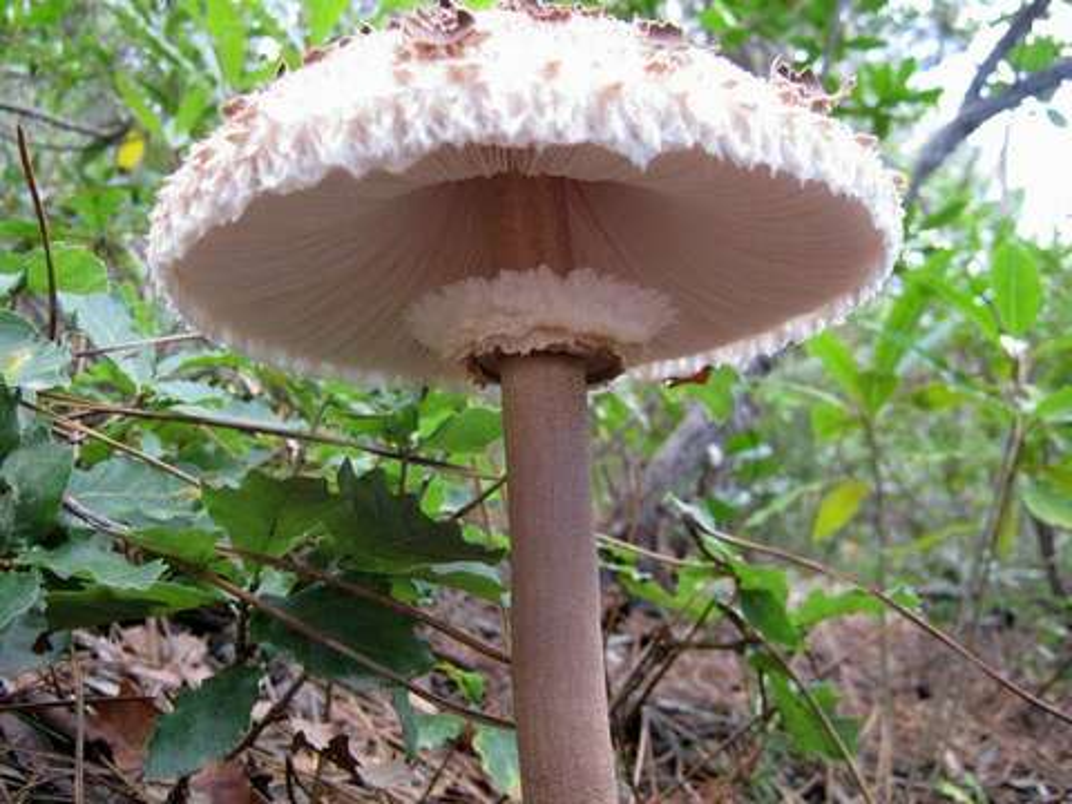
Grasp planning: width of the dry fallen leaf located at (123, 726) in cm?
approx. 2.4 centimeters

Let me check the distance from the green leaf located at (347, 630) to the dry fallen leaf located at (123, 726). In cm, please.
approx. 8.3 centimeters

